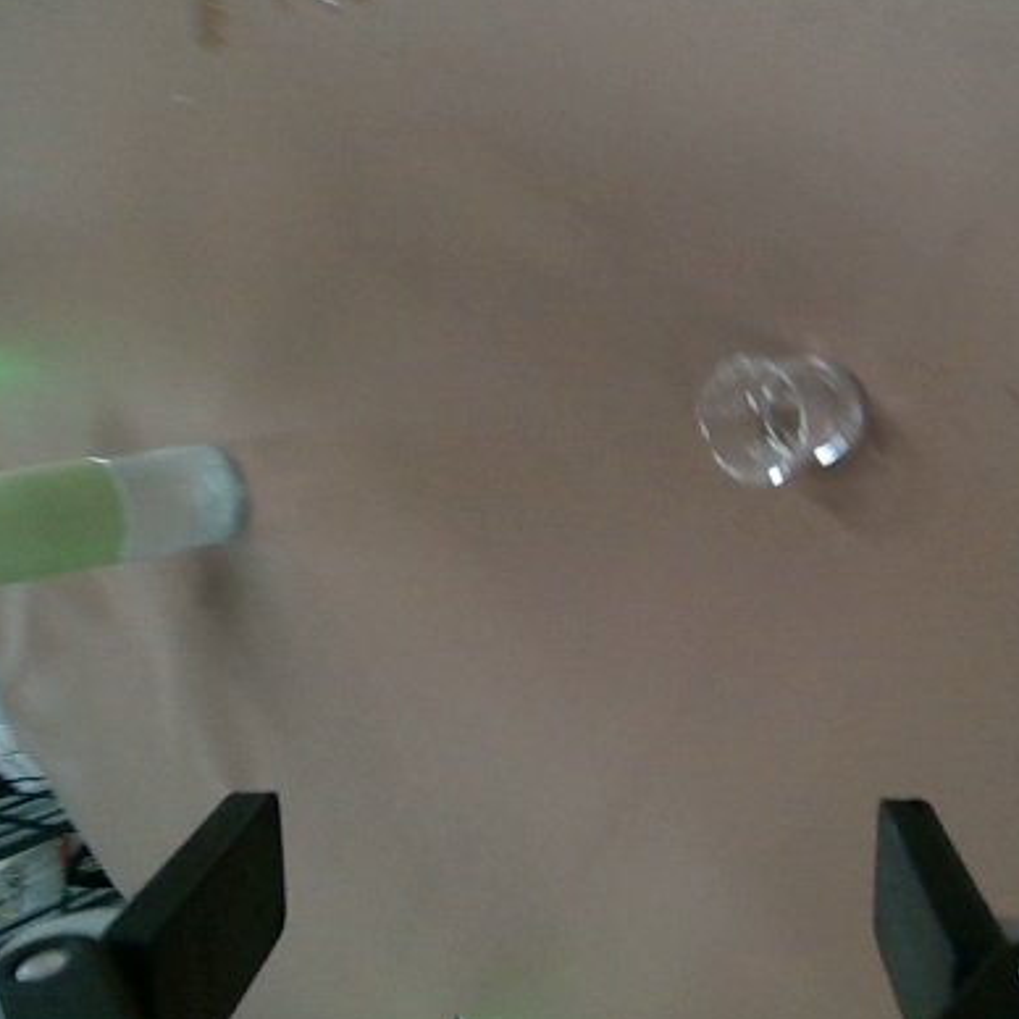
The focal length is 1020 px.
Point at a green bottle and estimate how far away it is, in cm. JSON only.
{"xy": [22, 529], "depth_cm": 59.7}
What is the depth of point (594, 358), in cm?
51.1
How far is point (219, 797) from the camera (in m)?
0.771
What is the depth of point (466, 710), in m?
0.599
